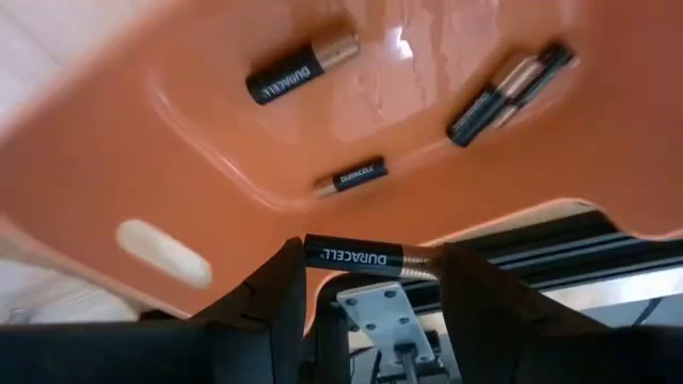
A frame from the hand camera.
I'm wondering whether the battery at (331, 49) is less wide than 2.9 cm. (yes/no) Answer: Yes
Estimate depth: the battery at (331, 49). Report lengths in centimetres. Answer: 15 cm
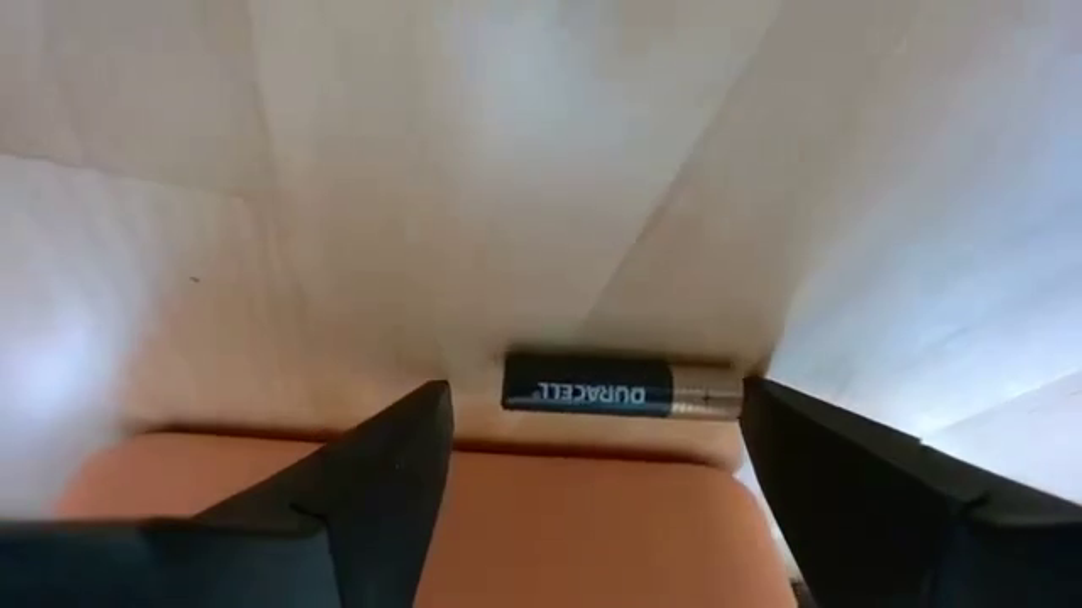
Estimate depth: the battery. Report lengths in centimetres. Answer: 10 cm
